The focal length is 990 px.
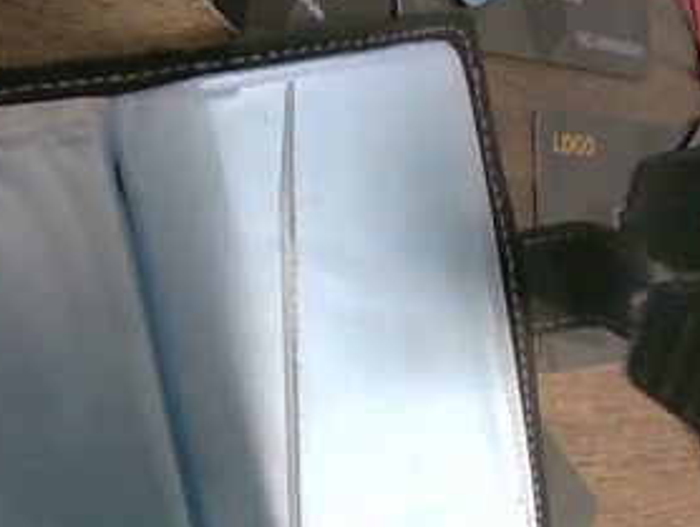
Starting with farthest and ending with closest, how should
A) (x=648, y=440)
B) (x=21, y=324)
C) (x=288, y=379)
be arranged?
1. (x=648, y=440)
2. (x=288, y=379)
3. (x=21, y=324)

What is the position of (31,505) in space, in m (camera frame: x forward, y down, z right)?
(0.109, 0.028, -0.037)

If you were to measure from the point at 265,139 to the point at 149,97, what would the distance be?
0.056 feet

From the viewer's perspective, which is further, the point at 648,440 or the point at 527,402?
the point at 648,440

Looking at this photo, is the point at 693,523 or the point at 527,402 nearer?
the point at 527,402

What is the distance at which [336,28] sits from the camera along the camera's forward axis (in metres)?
0.165

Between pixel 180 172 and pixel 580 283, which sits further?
pixel 580 283

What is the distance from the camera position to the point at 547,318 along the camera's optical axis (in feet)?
0.633

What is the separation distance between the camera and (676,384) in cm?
13.1

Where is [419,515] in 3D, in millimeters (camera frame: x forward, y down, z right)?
(157, 40, 11)

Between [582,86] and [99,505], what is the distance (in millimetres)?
145

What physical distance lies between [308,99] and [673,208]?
75 millimetres

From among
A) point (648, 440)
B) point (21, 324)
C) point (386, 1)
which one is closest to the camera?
point (21, 324)

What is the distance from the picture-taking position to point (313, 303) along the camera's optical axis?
141 millimetres

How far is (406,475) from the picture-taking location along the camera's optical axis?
15.4 centimetres

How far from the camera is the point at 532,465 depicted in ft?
0.615

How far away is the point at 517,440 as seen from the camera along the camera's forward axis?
176mm

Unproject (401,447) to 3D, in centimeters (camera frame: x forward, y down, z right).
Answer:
(15.4, 2.9, 0.8)

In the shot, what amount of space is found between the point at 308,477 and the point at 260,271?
0.031m

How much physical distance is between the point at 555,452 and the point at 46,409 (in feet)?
0.405

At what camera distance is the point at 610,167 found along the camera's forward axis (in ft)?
0.732

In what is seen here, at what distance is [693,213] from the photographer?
17.9 cm

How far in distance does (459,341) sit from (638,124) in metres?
0.094
